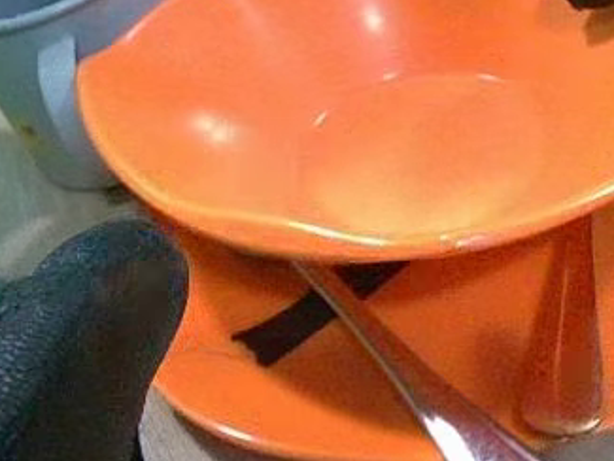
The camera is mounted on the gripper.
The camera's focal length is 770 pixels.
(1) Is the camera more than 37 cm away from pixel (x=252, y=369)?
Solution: No.
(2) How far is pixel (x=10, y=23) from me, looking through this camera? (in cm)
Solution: 24.1 cm.
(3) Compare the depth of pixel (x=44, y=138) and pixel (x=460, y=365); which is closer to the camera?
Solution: Pixel (x=460, y=365).
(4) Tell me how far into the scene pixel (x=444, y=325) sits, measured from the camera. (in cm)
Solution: 20.3 cm.
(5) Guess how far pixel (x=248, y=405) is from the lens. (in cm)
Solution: 19.3 cm.
